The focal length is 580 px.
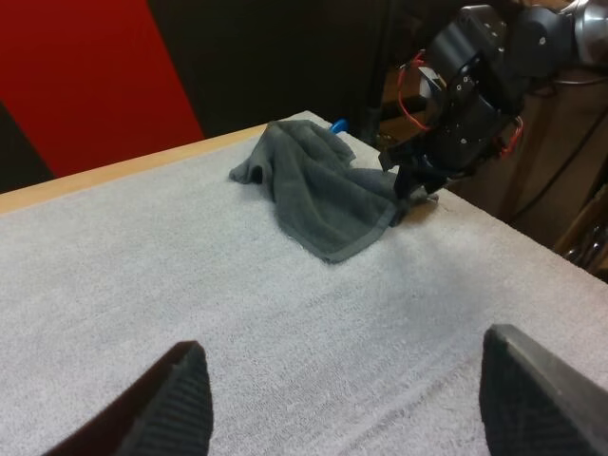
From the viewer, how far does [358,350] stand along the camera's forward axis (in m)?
0.49

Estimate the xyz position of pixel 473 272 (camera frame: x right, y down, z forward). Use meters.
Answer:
(0.163, 0.035, 0.606)

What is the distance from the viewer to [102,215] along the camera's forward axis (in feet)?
1.92

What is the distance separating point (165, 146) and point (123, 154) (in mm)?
89

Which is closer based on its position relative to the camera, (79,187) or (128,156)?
(79,187)

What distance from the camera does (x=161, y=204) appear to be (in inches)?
24.32

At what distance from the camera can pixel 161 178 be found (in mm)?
657

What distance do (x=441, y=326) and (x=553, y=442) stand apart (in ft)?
1.52

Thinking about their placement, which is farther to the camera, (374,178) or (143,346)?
(374,178)

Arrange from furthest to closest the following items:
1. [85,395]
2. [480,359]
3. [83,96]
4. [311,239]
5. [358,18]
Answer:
1. [358,18]
2. [83,96]
3. [311,239]
4. [480,359]
5. [85,395]

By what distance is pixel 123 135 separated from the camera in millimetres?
1084

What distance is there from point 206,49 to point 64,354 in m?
0.79

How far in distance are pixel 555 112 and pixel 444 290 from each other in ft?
2.76

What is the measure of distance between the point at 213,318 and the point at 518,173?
3.648 feet

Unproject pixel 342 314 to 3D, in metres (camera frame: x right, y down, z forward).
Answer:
(0.023, 0.069, 0.523)

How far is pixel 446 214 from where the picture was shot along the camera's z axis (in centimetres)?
69.3

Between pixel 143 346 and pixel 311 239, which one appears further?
pixel 311 239

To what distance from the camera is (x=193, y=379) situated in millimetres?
99

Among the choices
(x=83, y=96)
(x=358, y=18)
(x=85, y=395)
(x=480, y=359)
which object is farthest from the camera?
(x=358, y=18)

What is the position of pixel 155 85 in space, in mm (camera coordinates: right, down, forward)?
(-297, -280, 1067)

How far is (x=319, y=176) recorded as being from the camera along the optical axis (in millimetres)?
688

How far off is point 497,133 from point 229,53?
2.367 ft

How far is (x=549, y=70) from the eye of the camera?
47.7cm
